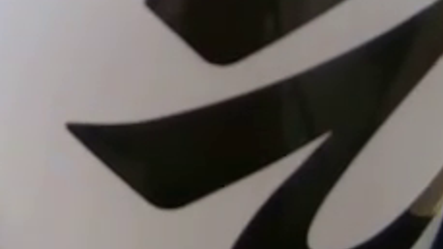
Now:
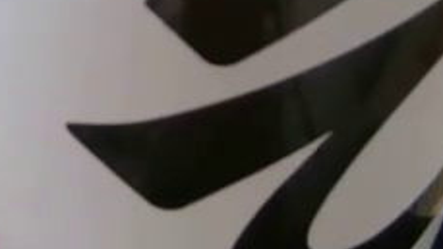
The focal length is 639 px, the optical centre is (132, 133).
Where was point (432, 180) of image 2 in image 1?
on the gripper
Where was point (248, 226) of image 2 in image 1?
on the gripper
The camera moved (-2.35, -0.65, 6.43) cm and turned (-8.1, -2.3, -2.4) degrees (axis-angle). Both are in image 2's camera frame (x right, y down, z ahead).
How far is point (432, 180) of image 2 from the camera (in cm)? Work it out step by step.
Same point in image 1: it moves with the camera, so can't triangulate
Estimated depth: about 6.5 cm
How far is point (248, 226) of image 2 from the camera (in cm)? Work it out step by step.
Same point in image 1: it moves with the camera, so can't triangulate
Estimated depth: about 6.1 cm
